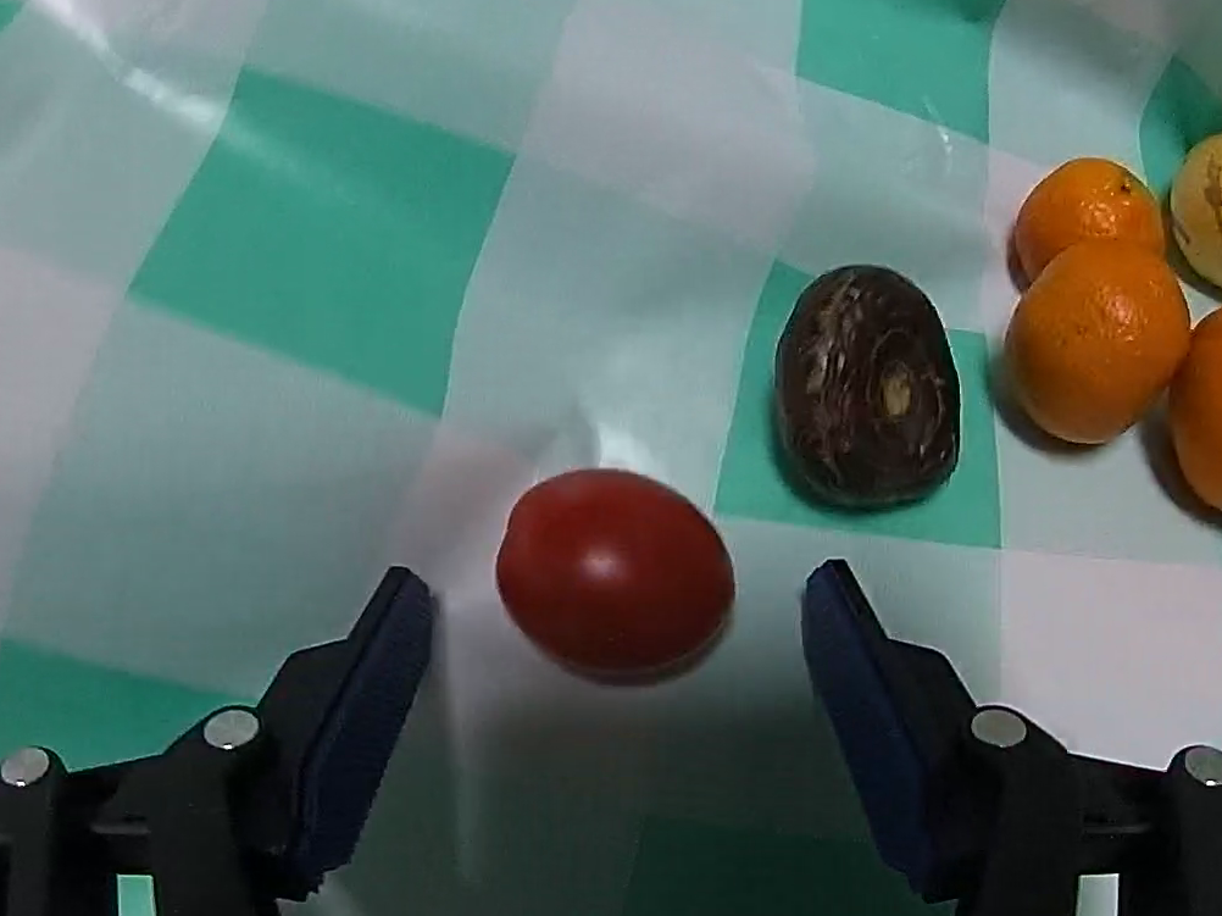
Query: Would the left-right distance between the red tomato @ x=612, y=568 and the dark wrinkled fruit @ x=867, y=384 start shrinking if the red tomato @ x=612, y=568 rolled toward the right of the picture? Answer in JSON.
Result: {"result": "yes"}
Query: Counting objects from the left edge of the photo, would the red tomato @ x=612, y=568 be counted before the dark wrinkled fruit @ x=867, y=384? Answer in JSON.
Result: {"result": "yes"}
